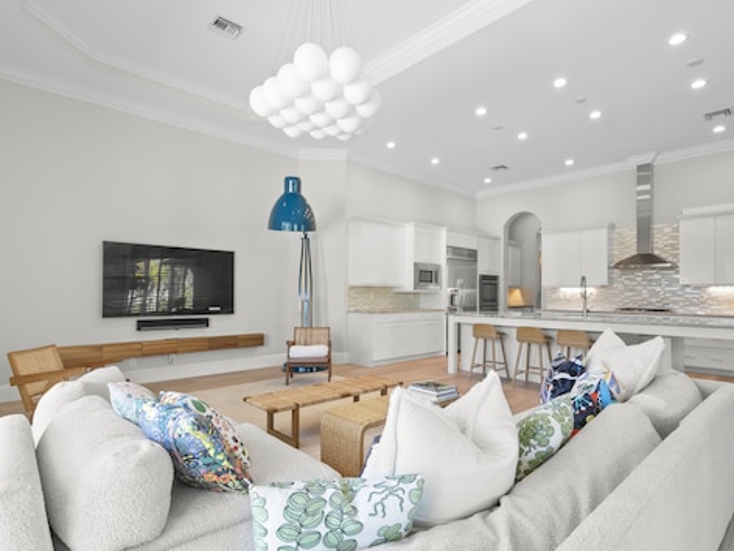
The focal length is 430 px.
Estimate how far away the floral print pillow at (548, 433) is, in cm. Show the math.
Opposite edges: (568, 395), (516, 481)
Actual size ≈ 31.5 cm
Size in the image = √((568 - 516)² + (481 - 395)²) = 100 px
Distance = focal length × actual size / size in the image = 430 × 31.5 / 100 = 135.4 cm
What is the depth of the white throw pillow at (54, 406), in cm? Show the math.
Opposite edges: (31, 433), (82, 382)
Actual size ≈ 30.8 cm
Size in the image = √((82 - 31)² + (433 - 382)²) = 72 px
Distance = focal length × actual size / size in the image = 430 × 30.8 / 72 = 183.9 cm
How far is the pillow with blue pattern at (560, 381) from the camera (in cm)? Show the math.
Opposite edges: (576, 355), (544, 403)
Actual size ≈ 32.3 cm
Size in the image = √((576 - 544)² + (403 - 355)²) = 58 px
Distance = focal length × actual size / size in the image = 430 × 32.3 / 58 = 239.5 cm
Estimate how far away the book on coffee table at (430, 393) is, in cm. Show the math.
Opposite edges: (407, 387), (458, 396)
Actual size ≈ 38.5 cm
Size in the image = √((458 - 407)² + (396 - 387)²) = 52 px
Distance = focal length × actual size / size in the image = 430 × 38.5 / 52 = 318.4 cm
